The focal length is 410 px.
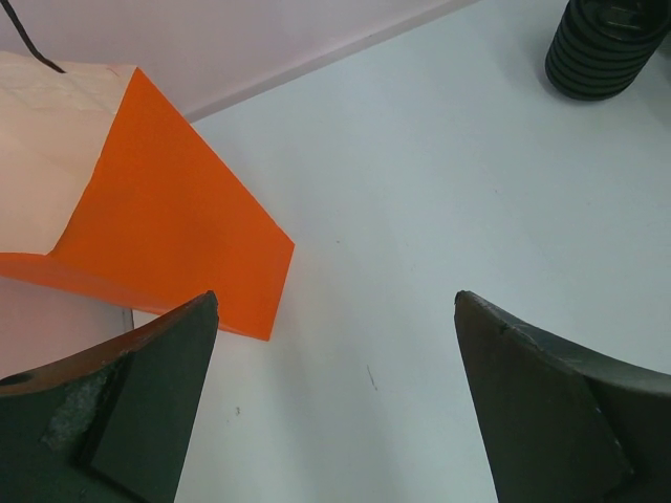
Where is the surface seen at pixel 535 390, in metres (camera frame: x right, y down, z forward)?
(0.043, 0.030, 0.090)

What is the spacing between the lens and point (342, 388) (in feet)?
1.299

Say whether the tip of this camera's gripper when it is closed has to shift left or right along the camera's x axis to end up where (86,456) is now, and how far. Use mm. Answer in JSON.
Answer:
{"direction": "left", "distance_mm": 44}

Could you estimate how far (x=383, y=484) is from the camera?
1.186 ft

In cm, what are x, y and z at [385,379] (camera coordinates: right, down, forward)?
(4.4, 11.9, 39.0)

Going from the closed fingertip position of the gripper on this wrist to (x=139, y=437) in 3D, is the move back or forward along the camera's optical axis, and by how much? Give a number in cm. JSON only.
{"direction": "back", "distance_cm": 5.7}

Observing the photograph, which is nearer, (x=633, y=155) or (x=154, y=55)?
(x=633, y=155)

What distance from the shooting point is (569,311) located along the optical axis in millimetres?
373

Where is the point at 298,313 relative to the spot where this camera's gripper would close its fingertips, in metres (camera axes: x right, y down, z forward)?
(-0.041, 0.044, 0.280)

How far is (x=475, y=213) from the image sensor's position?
42.2cm

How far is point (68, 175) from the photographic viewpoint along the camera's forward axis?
0.403 meters

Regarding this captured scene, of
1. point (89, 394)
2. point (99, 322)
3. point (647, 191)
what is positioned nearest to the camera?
point (89, 394)

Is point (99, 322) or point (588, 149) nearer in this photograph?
point (588, 149)

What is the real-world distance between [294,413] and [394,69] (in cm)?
41.2

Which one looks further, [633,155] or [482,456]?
[633,155]

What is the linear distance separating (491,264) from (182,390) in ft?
1.136

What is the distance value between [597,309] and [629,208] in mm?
108

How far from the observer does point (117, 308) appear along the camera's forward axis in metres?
0.479

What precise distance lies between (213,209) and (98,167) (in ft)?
0.340

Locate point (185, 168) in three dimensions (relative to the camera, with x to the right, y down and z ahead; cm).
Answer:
(-9.8, -5.5, 26.0)

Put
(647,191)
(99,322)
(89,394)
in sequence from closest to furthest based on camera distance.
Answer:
(89,394) → (647,191) → (99,322)

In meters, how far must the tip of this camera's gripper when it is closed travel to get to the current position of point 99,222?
0.133

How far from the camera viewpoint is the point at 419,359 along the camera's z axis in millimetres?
388

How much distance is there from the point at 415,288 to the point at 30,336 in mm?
375

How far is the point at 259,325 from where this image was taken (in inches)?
15.71

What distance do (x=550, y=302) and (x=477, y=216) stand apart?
10.8 cm

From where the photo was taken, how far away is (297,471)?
0.381 meters
